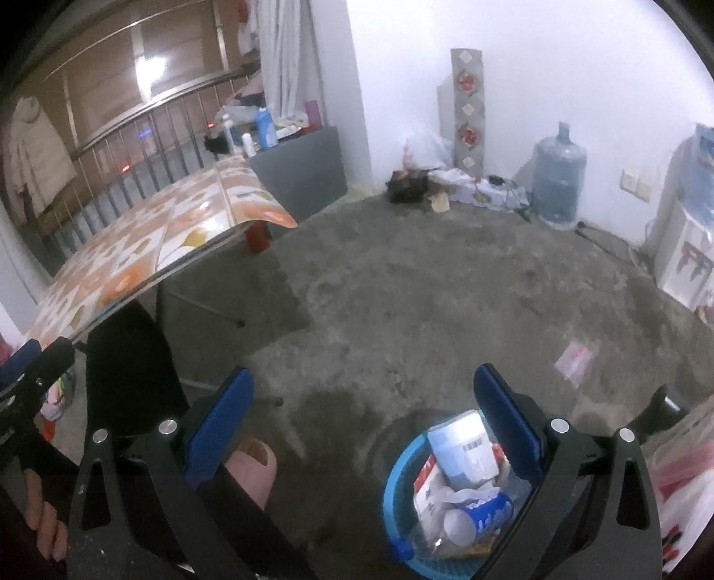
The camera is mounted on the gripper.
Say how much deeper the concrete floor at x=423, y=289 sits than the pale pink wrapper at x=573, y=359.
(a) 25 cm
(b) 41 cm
(a) 25 cm

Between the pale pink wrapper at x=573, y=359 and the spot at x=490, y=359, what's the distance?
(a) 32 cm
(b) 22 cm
(b) 22 cm

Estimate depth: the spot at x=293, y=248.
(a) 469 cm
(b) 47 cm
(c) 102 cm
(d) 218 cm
(c) 102 cm

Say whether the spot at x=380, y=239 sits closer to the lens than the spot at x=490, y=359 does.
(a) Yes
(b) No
(b) No

